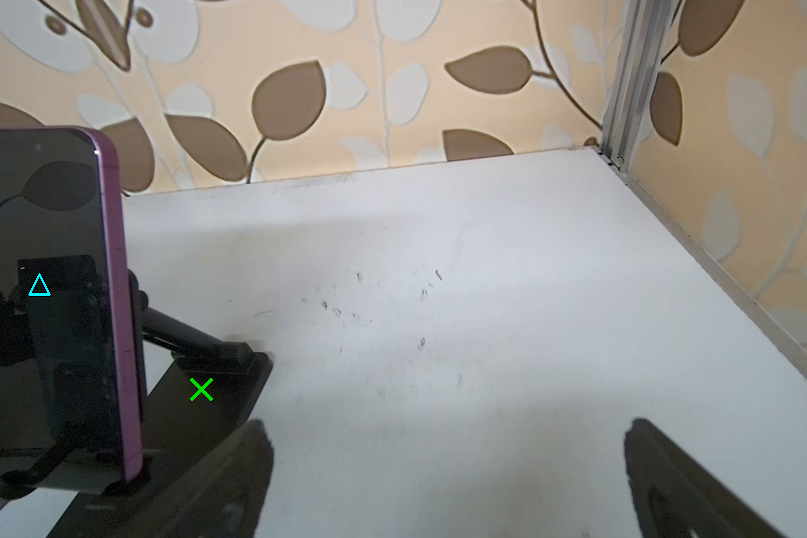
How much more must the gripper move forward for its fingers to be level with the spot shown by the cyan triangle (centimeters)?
6.4 cm
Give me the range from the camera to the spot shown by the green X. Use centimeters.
23.8 cm
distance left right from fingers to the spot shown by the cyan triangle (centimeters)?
16.8 cm left
